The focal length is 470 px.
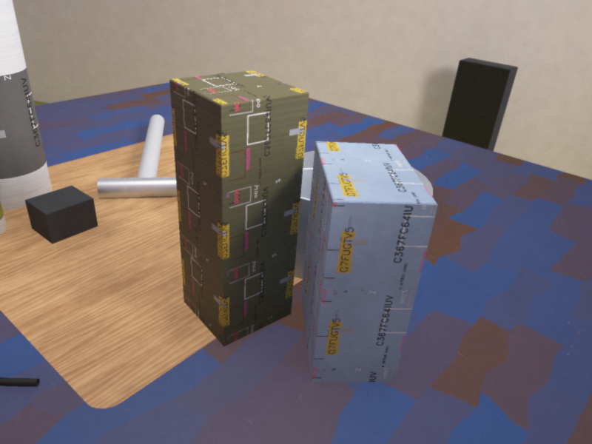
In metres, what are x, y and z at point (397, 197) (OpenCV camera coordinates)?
(0.064, -0.016, 0.300)

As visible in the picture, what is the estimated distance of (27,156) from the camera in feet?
1.82

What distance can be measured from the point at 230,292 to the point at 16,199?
1.149ft

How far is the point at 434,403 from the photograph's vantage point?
0.36m

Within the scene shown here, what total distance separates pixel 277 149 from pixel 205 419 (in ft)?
0.65

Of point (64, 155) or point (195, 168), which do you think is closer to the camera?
point (195, 168)

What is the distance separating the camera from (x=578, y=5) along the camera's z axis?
2.27 m

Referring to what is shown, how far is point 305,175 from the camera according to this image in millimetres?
504

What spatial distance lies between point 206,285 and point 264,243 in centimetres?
6.2

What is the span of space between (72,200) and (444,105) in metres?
2.48

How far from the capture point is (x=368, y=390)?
0.37 metres

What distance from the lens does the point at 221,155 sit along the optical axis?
12.19 inches

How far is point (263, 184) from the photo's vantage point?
0.34 metres

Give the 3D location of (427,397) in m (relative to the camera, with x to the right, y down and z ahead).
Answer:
(0.101, 0.136, 0.365)

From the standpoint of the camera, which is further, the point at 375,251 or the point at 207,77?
the point at 207,77

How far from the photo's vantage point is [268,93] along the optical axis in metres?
0.32

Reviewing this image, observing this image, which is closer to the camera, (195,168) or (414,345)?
(195,168)
